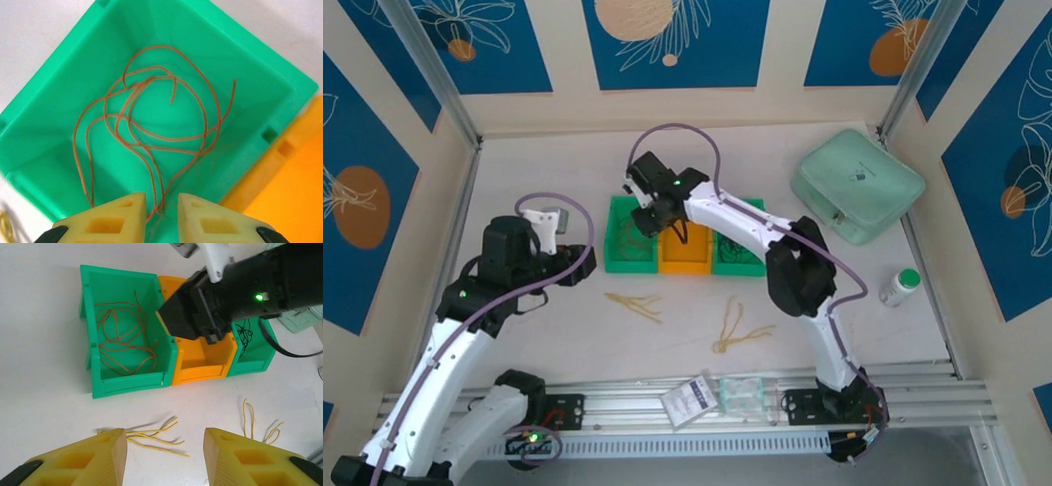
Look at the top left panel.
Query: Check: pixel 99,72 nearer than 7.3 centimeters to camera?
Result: no
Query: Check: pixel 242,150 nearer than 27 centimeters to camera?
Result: yes
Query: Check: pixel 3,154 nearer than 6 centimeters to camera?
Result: no
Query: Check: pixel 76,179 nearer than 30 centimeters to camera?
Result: yes
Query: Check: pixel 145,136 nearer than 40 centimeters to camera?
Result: yes
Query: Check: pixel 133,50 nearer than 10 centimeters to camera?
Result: no
